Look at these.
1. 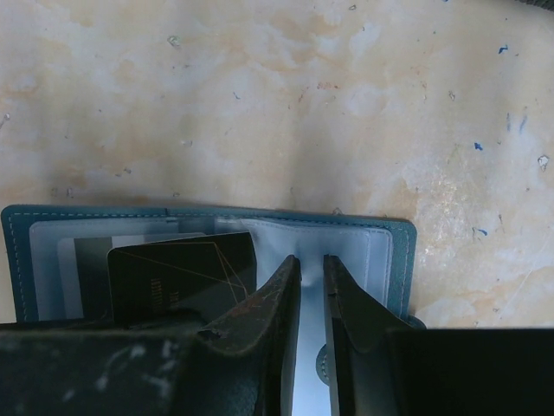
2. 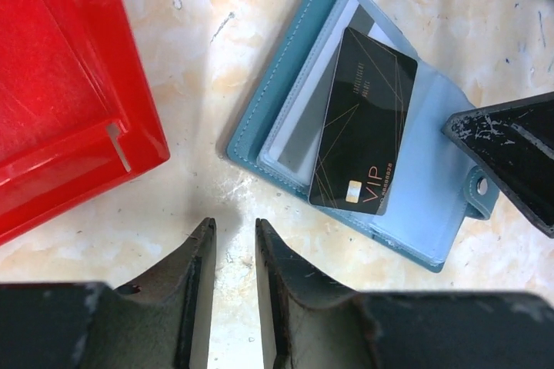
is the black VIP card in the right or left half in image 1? Left
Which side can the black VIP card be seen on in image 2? Right
